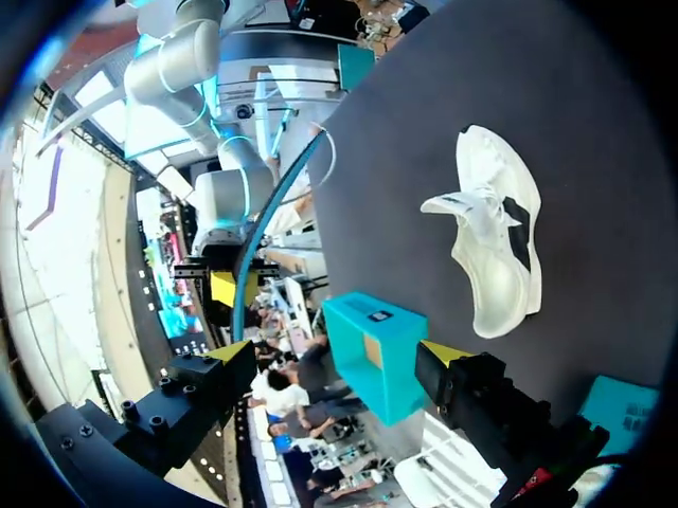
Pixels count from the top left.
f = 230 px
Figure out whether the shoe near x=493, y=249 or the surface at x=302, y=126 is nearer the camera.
the shoe near x=493, y=249
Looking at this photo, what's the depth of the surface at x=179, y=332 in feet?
about 16.7 feet
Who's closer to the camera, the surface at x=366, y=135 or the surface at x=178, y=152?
the surface at x=366, y=135
